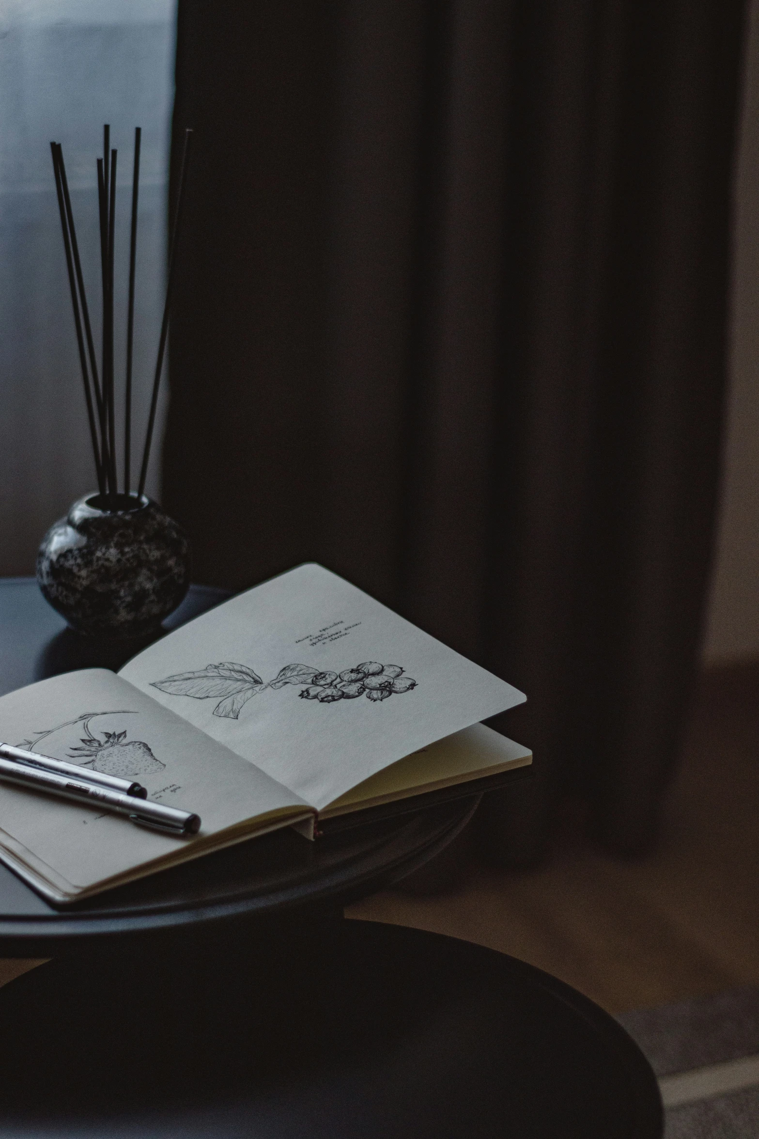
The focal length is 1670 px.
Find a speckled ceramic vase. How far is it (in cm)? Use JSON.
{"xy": [114, 566], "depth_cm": 108.1}
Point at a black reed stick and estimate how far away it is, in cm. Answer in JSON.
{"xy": [165, 312], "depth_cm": 111.3}
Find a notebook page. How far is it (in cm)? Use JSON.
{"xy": [314, 684], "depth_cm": 96.5}
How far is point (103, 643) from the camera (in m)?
1.106
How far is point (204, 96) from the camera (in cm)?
143.7
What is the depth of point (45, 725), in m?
0.934
